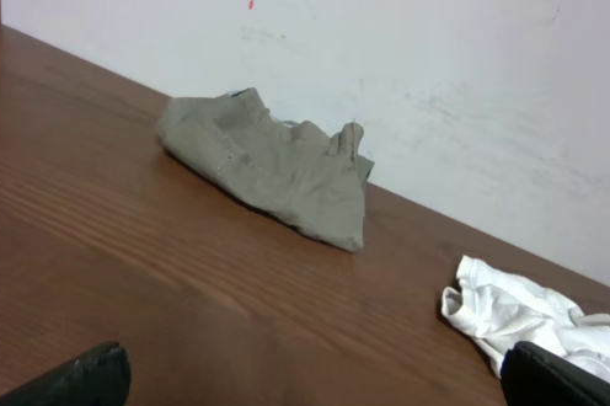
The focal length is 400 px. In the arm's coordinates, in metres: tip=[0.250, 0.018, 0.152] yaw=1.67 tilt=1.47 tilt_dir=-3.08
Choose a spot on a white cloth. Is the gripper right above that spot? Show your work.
White cloth: at (506, 311)
Spot straight below the gripper: below the image
Error right in the image ≈ 0.261 m
Error up in the image ≈ 0.237 m
Image right, in the arm's axes = (cos(yaw), sin(yaw)) = (cos(1.67), sin(1.67)) = (-0.099, 0.995)
Image up, in the arm's axes = (-sin(yaw), cos(yaw)) = (-0.995, -0.099)
Move = error right × image right + error up × image up = 0.261 × (-0.099, 0.995) + 0.237 × (-0.995, -0.099) = (-0.262, 0.236) m
New position = tip + move = (0.250, 0.018) + (-0.262, 0.236) = (-0.012, 0.254) m
Length of the move = √((-0.262)² + 0.236²) = 0.353 m
Lined up (within 0.02 m)? 0.353 ≥ 0.02, so no
